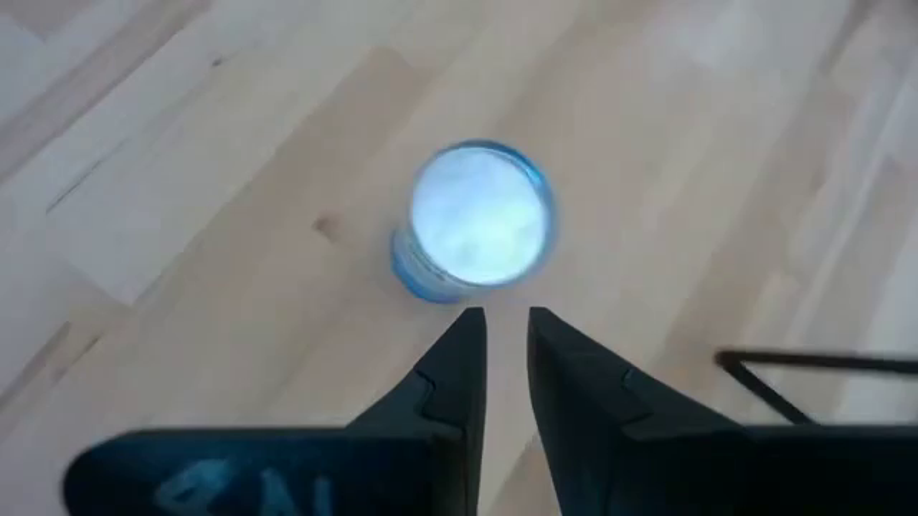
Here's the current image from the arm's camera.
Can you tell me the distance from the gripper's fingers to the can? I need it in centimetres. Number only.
10.0
